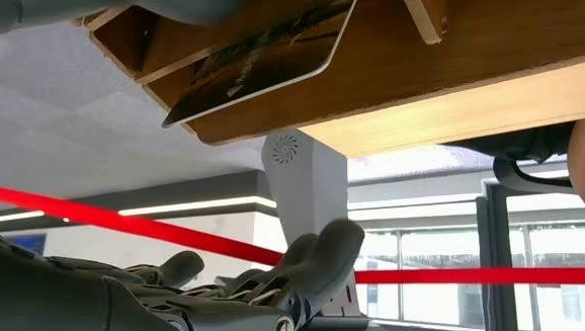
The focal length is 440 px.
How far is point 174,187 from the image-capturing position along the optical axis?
13.328 feet

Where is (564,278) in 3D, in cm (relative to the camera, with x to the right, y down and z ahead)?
(75.5, 31.9, 129.4)

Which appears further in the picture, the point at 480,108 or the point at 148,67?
the point at 480,108

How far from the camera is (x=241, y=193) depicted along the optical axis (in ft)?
12.186

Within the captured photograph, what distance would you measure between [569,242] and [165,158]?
134.95 inches

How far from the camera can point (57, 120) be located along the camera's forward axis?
2.667m

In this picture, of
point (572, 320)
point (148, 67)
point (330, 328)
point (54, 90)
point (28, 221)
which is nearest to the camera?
point (148, 67)

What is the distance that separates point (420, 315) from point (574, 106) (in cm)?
393.1

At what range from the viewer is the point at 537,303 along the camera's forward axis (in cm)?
364.0

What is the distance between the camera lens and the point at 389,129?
543mm

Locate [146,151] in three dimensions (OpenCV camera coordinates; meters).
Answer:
(-1.111, -0.108, 3.213)

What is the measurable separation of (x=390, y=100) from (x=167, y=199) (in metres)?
4.136

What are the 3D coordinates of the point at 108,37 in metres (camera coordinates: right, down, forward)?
(-0.069, -0.048, 0.157)

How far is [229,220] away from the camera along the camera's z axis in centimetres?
371.9

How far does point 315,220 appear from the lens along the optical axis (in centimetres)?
128.6

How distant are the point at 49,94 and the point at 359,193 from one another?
2695mm

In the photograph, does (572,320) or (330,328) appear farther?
(572,320)

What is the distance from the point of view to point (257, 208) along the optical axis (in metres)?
3.648

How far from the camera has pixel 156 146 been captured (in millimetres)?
3115

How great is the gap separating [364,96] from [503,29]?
1.56 inches

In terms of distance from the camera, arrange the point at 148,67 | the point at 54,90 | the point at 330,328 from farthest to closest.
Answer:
the point at 54,90, the point at 330,328, the point at 148,67

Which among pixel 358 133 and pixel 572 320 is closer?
pixel 358 133

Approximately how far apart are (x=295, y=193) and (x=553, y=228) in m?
3.467
